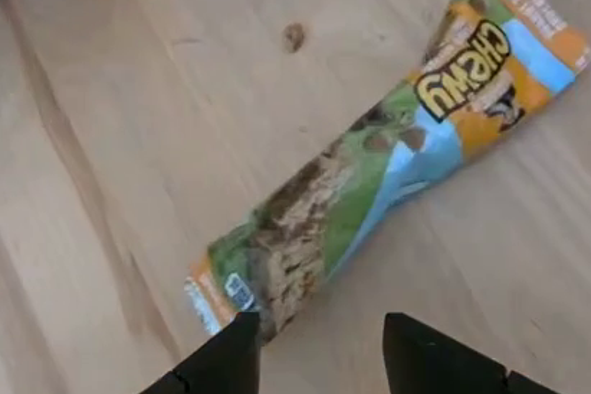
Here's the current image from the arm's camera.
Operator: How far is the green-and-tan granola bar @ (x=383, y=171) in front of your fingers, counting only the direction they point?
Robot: 2.4 cm ahead.
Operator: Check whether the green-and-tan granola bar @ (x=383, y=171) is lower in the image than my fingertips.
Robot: No.
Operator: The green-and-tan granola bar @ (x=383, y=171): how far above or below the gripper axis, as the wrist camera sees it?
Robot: The green-and-tan granola bar @ (x=383, y=171) is 3.3 cm up.
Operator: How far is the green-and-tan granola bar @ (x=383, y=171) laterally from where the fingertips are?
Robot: It comes to 1.7 cm right.
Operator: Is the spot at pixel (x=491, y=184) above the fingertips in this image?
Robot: Yes.
